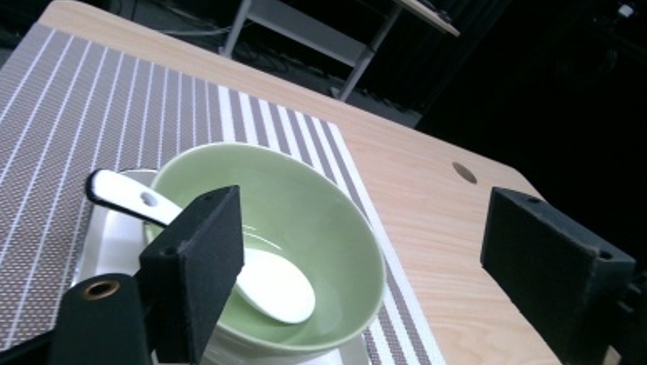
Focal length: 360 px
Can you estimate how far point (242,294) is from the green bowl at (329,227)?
approximately 0.069 m

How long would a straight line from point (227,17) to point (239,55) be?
approximately 0.268 m

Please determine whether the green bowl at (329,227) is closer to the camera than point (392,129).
yes

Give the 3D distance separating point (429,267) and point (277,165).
approximately 0.195 m

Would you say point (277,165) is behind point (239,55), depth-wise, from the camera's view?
no

